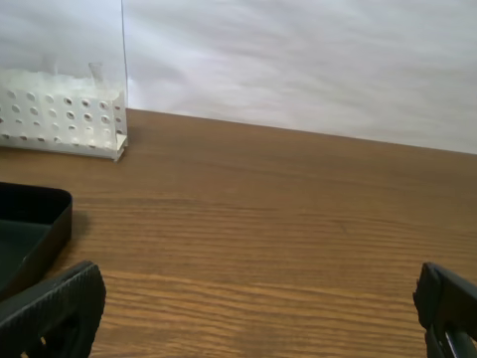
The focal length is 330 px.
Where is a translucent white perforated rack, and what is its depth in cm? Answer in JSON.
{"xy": [40, 110], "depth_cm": 40.8}
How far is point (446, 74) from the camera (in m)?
0.587
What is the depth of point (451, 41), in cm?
55.6
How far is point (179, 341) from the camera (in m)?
0.249
